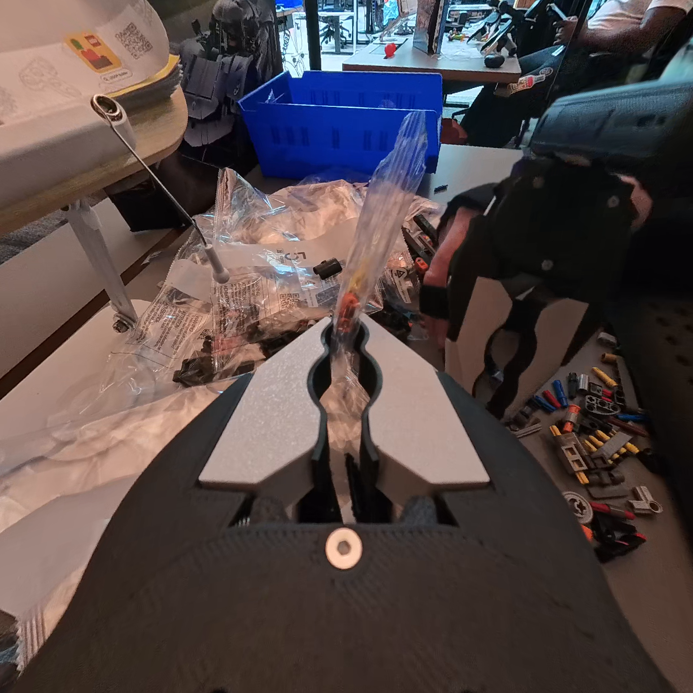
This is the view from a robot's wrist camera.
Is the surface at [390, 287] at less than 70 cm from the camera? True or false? True.
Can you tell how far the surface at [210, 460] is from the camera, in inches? 2.7 in.
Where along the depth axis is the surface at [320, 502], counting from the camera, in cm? 18.8 cm.
